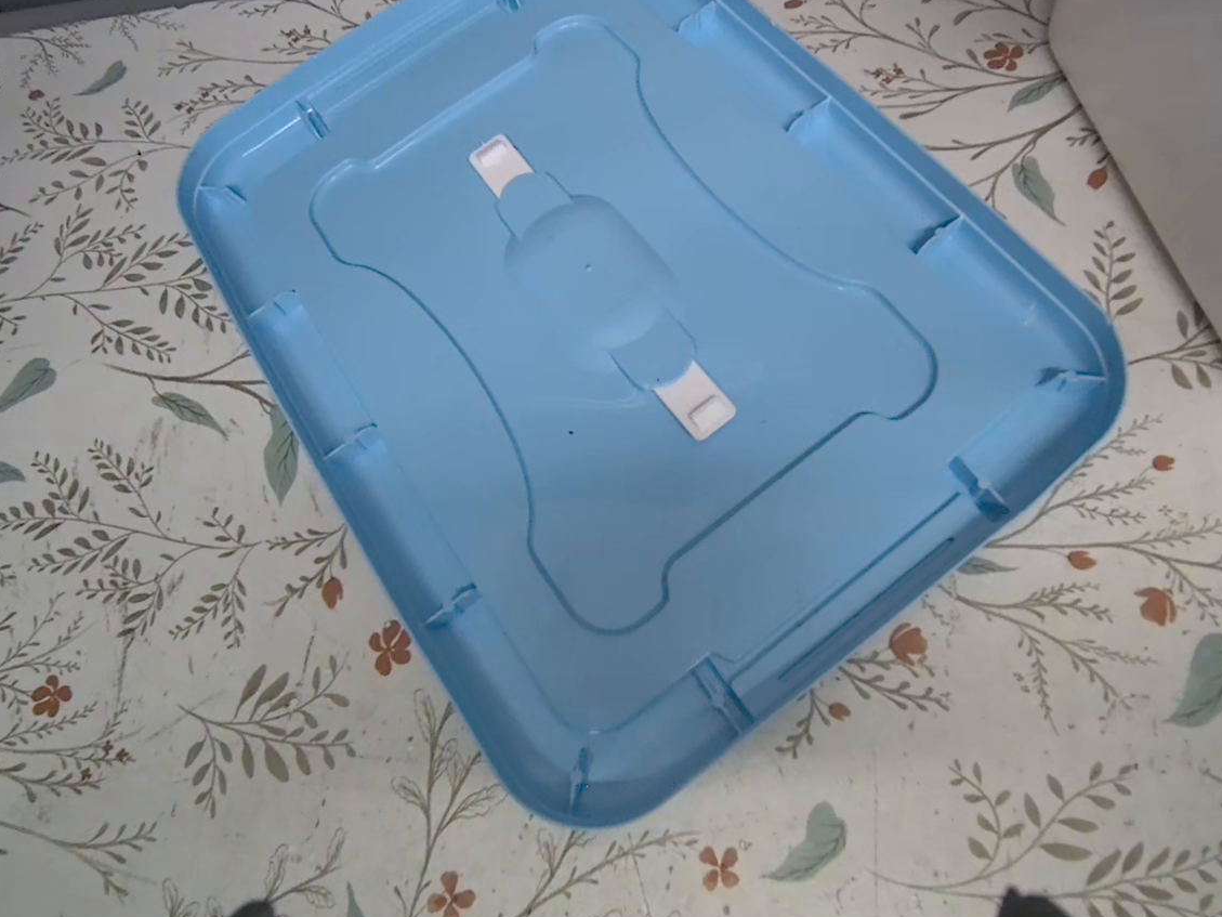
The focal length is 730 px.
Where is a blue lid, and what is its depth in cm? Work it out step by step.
Position in the image: (678, 372)
Edge pixels: (354, 529), (882, 118)
Size in the image = sqrt((882 - 354)^2 + (529 - 118)^2) = 669 px
Real size ≈ 25.1 cm
Distance from the camera = focal length * real size / size in the image = 730 * 25.1 / 669 = 27.4 cm
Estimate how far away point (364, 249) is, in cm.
30.8
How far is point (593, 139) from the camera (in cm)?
31.2
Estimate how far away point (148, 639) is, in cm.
26.7
